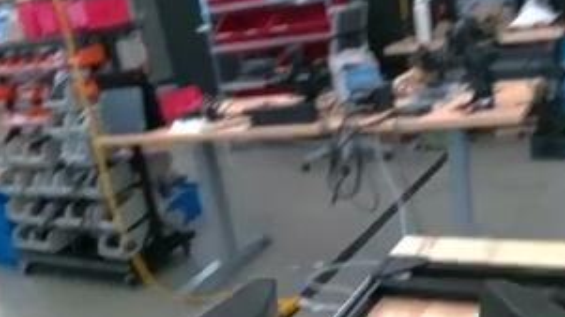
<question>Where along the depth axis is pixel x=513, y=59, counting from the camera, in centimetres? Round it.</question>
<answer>approx. 223 cm</answer>
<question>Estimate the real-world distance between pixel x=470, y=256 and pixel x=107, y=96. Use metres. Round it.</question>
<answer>approx. 2.22 m</answer>
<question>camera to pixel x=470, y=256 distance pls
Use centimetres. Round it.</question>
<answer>approx. 78 cm</answer>
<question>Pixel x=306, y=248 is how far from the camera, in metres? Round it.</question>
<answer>approx. 3.16 m</answer>
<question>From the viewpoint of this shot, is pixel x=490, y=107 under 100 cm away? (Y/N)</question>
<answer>N</answer>
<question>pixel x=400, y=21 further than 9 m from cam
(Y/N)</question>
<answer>N</answer>
